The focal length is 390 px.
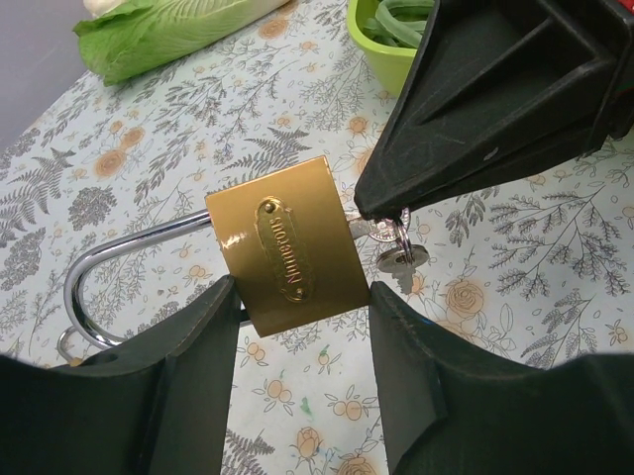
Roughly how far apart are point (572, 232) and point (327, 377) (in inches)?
8.40

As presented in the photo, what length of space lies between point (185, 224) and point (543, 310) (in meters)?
0.25

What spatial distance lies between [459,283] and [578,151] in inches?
6.61

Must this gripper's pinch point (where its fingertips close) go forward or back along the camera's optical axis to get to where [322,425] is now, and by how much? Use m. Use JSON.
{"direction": "forward", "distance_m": 0.124}

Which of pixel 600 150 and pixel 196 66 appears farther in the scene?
pixel 196 66

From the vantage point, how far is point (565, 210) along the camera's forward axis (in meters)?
0.30

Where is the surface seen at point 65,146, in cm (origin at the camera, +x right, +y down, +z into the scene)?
(-30.9, -12.0, 48.8)

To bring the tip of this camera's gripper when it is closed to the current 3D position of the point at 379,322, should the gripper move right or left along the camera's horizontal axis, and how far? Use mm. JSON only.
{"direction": "right", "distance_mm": 24}

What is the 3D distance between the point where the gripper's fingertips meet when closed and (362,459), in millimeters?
172

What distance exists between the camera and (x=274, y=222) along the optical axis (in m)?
0.13

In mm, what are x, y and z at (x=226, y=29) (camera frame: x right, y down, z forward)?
(-105, -269, 489)

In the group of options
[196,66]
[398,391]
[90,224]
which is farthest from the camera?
[196,66]

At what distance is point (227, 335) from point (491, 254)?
242 millimetres

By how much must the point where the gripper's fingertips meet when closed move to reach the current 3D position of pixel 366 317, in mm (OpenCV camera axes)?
(45, 41, 150)

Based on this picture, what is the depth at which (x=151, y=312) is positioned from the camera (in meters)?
0.35

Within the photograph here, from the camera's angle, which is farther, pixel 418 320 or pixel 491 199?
pixel 491 199

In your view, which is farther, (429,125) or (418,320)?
(429,125)

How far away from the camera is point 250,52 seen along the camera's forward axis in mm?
479

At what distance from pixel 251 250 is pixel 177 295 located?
24.1 cm

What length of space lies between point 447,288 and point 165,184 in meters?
0.30

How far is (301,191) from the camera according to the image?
131 mm

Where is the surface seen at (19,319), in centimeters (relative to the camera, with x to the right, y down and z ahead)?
(-28.9, 7.8, 38.3)

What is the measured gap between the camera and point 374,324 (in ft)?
0.44

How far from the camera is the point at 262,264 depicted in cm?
13.6

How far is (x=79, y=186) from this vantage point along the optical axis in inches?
17.62

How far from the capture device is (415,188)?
0.13 m

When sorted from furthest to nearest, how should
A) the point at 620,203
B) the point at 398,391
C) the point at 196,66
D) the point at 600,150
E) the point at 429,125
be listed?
the point at 196,66, the point at 600,150, the point at 620,203, the point at 429,125, the point at 398,391
